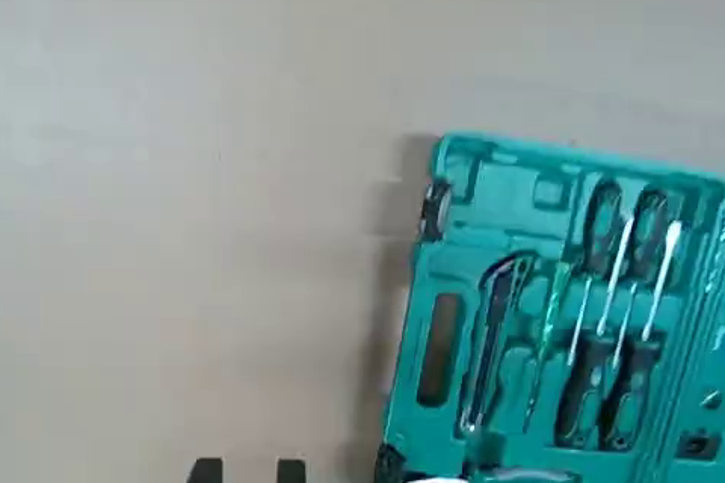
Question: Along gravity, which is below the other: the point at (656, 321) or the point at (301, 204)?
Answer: the point at (301, 204)

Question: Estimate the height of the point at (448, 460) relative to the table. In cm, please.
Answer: approx. 2.6 centimeters

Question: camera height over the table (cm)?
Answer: approx. 48.9 centimeters

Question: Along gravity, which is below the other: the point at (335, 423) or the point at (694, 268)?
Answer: the point at (335, 423)

